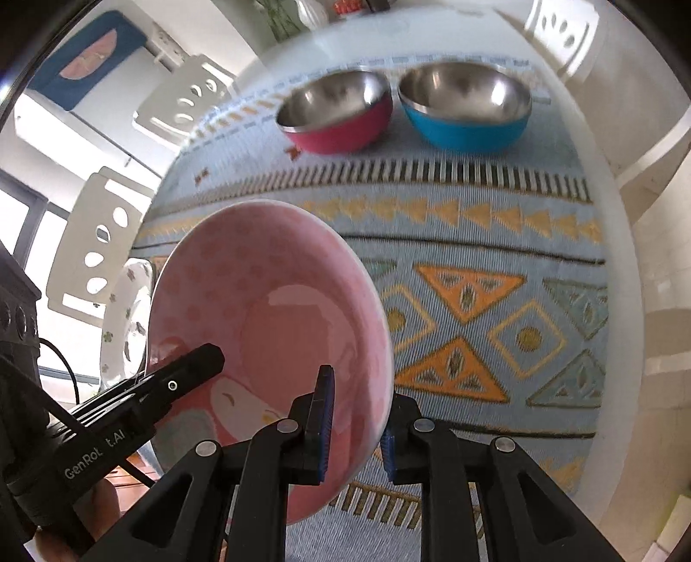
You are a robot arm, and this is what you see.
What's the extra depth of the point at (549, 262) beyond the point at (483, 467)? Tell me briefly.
Estimated 95 mm.
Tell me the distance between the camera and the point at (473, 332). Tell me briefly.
168 mm.
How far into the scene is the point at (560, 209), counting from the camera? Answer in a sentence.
The point at (560, 209) sits about 160 mm away.
